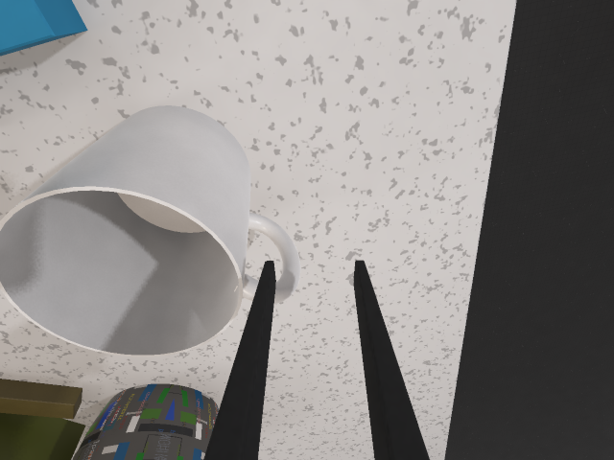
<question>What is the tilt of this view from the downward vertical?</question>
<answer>36°</answer>
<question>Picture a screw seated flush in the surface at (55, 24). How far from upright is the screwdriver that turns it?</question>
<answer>90°</answer>
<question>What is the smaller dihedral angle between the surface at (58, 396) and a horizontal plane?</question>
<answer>90°</answer>
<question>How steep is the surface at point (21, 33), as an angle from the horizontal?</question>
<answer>0°</answer>
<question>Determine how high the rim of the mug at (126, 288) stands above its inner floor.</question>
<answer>9.2 centimeters</answer>
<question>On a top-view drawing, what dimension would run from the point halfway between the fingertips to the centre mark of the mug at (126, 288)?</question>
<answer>7.1 centimeters</answer>
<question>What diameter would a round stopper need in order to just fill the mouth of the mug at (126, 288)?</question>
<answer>8.3 centimeters</answer>
